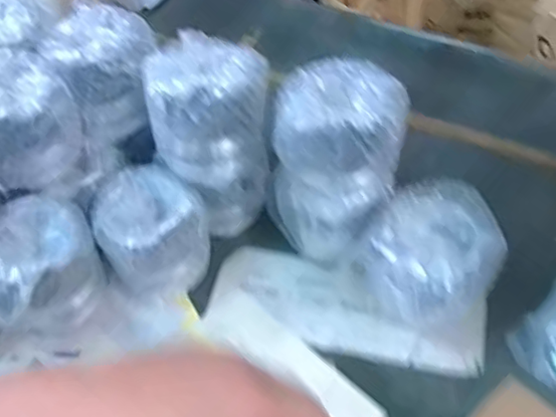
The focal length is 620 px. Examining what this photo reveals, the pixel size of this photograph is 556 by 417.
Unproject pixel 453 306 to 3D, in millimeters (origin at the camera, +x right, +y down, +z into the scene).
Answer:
(165, 93, 577)

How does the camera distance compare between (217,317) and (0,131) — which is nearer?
(0,131)

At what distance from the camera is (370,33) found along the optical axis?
955 mm

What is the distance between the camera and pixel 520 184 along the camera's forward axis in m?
0.758

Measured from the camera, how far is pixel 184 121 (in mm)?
587

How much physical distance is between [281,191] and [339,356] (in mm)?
186

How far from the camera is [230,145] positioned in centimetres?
63.4

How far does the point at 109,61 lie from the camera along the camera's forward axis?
24.84 inches

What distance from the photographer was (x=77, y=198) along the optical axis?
653 mm

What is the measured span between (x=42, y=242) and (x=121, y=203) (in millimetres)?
86

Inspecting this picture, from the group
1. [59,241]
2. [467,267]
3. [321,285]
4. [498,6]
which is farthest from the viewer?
[498,6]

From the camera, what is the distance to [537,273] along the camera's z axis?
2.226ft

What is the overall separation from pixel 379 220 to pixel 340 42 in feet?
1.467

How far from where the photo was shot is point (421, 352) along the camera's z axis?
63.0cm

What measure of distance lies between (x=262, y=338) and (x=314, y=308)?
0.066 m

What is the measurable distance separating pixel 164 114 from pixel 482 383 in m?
0.412

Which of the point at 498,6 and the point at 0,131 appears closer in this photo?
the point at 0,131

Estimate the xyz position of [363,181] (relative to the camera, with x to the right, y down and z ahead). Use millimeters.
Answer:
(83, -26, 599)

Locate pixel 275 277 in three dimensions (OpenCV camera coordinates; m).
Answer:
(-0.002, 0.080, 0.705)

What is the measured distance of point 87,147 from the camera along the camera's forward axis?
0.688 m

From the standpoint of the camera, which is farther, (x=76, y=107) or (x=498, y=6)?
(x=498, y=6)

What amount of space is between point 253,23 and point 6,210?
0.528 m

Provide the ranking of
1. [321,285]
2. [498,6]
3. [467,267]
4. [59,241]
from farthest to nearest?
[498,6], [321,285], [59,241], [467,267]
